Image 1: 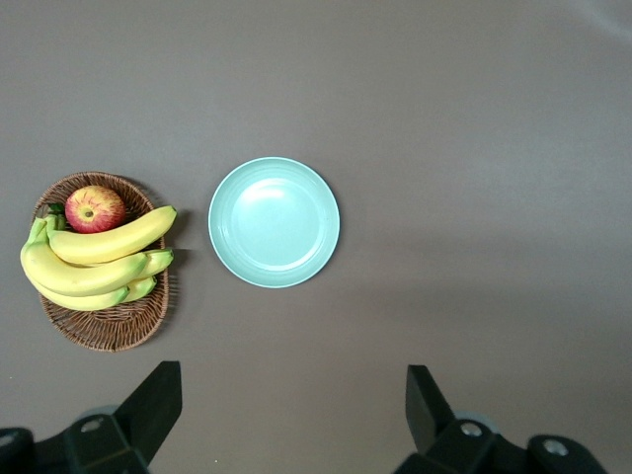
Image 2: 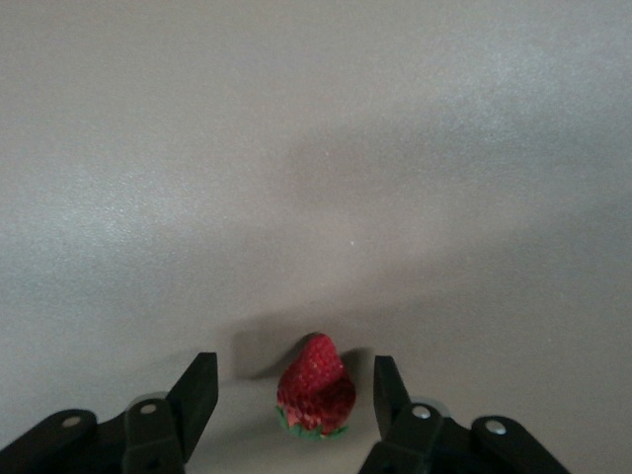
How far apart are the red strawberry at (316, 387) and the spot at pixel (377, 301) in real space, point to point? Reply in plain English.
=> distance from the red strawberry at (316, 387) to the spot at pixel (377, 301) is roughly 1.7 inches
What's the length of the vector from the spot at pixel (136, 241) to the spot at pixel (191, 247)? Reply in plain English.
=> A string stretched from the spot at pixel (136, 241) to the spot at pixel (191, 247) would measure 0.9 inches.
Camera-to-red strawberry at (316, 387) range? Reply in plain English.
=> From where the picture was taken, the red strawberry at (316, 387) is about 5.8 inches away.
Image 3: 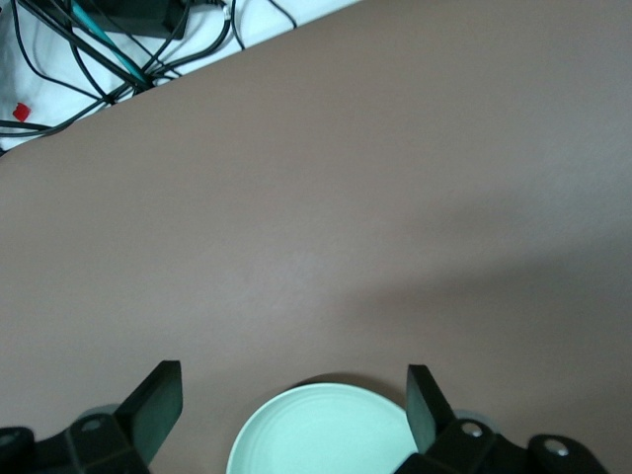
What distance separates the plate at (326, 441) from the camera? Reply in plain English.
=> The depth of the plate at (326, 441) is 13.8 inches.
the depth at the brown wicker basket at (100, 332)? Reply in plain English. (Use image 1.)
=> Seen from the camera, the brown wicker basket at (100, 332) lies at a depth of 24.0 inches.
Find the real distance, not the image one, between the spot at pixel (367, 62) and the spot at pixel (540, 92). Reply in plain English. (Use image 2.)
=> The 3D distance between the spot at pixel (367, 62) and the spot at pixel (540, 92) comes to 2.7 inches.
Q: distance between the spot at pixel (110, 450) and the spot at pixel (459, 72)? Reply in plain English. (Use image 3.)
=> The spot at pixel (110, 450) and the spot at pixel (459, 72) are 14.6 inches apart.
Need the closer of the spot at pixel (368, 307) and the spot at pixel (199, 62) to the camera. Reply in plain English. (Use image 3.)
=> Between the spot at pixel (368, 307) and the spot at pixel (199, 62), the one that comes first in depth is the spot at pixel (368, 307).
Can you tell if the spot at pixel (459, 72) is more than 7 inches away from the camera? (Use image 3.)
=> Yep
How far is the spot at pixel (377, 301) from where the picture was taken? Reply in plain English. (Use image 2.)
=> Measured from the camera, the spot at pixel (377, 301) is 6.3 inches away.
